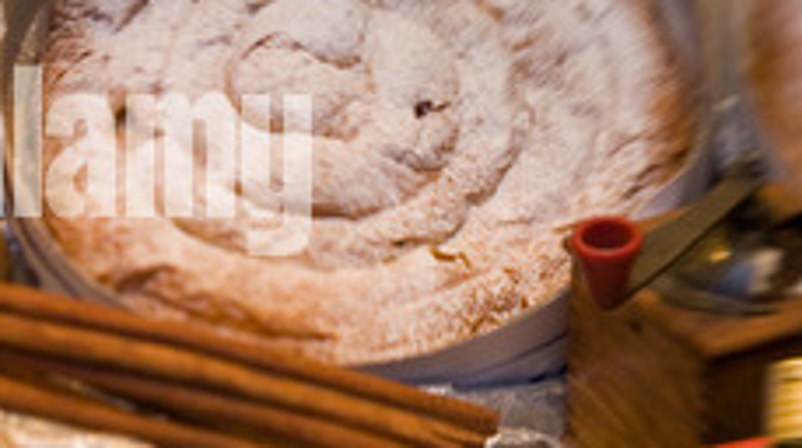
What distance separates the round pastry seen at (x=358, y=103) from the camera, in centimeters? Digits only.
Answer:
87.4
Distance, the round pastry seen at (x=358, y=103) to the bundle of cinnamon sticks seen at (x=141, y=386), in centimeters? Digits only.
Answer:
13.6
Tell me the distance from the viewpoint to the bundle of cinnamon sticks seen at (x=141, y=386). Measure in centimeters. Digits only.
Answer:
88.1
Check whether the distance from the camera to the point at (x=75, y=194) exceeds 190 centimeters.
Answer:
no
